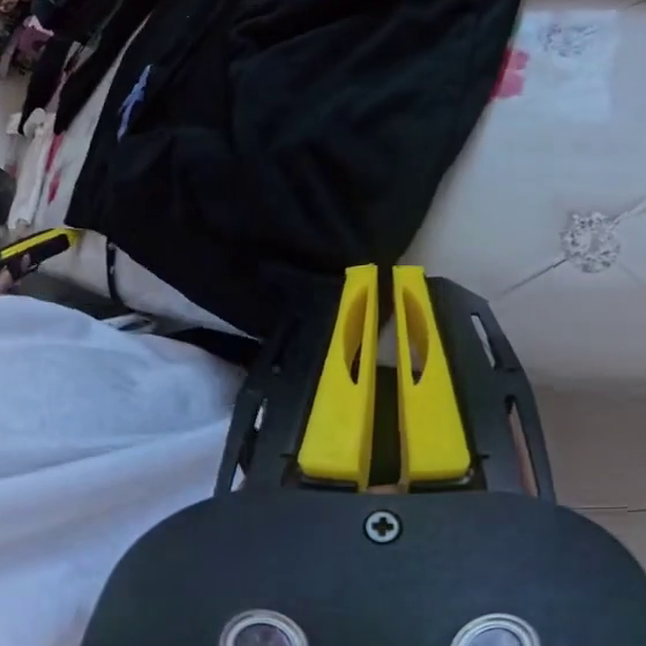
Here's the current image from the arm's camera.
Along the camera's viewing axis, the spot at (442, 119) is 0.160 meters out.
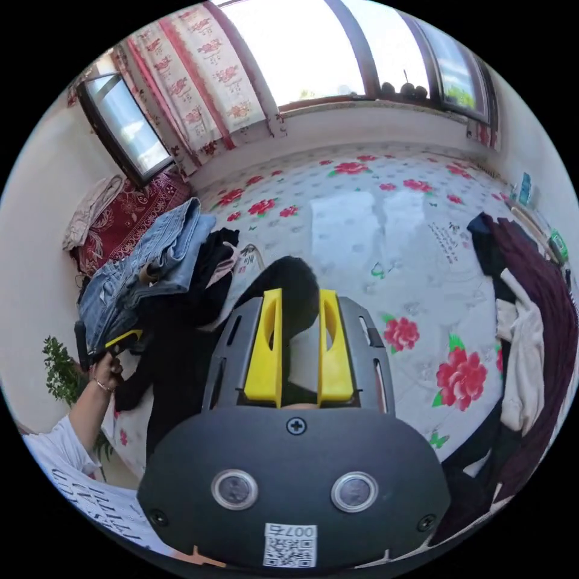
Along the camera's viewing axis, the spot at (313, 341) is 0.369 meters out.
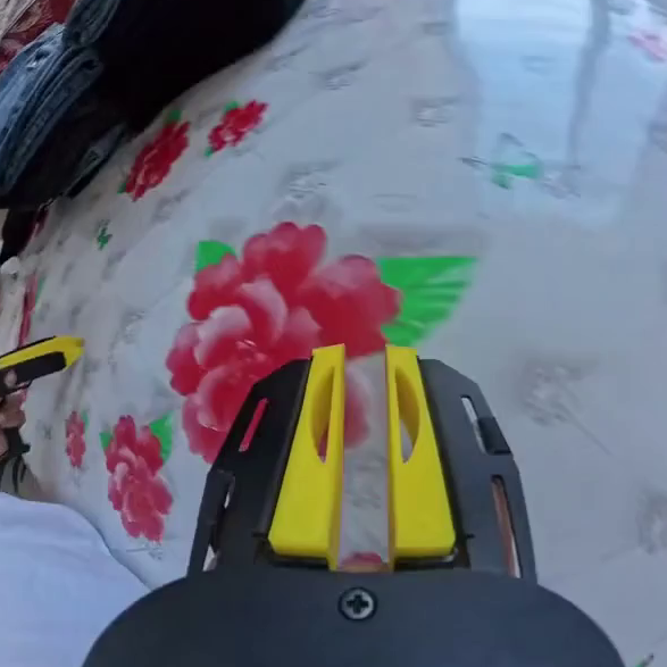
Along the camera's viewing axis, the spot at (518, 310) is 0.168 meters out.
